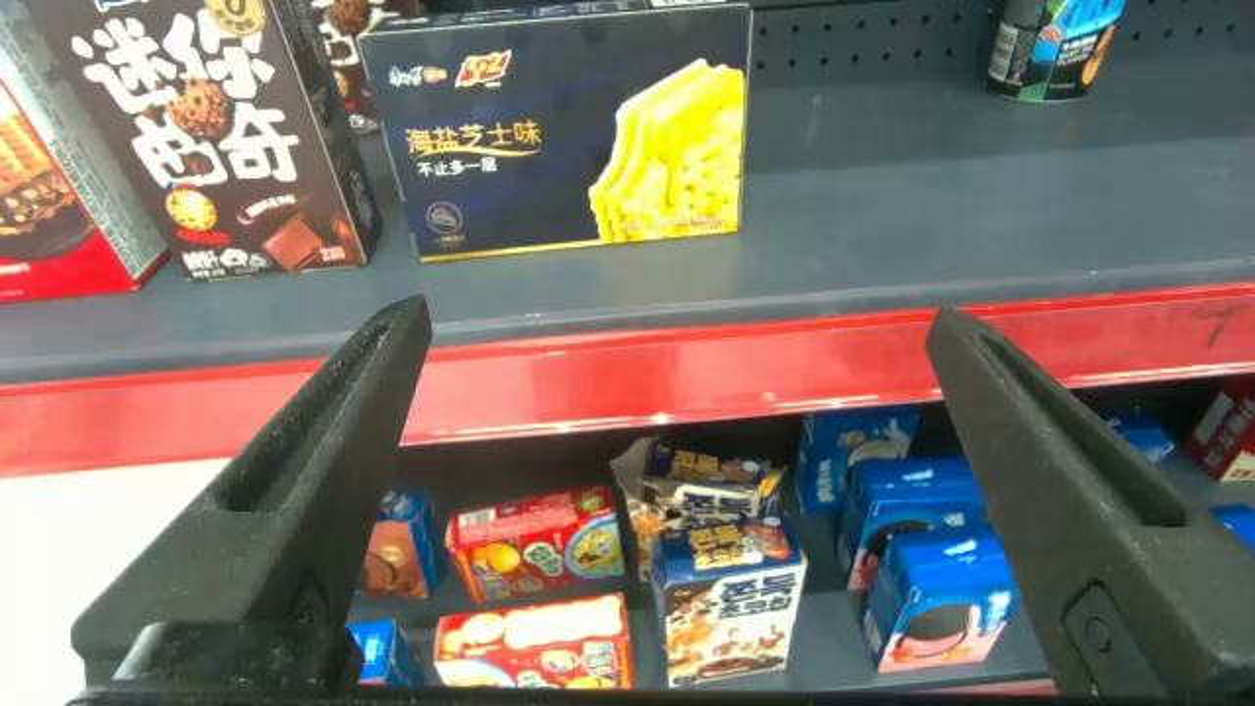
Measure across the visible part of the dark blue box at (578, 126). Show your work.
Actual size ≈ 15.0 cm
Edge pixels: (388, 145), (746, 111)
Size in the image = √((746 − 388)² + (145 − 111)²) = 360 px
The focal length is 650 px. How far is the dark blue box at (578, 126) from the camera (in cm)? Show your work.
Depth = focal length × actual size ÷ size in the image = 650 × 15.0 ÷ 360 = 27.1 cm
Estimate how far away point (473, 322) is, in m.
0.260
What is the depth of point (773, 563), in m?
0.461
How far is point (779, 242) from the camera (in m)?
0.299
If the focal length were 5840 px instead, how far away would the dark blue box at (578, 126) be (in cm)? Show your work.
Depth = focal length × actual size ÷ size in the image = 5840 × 15.0 ÷ 360 = 243.3 cm
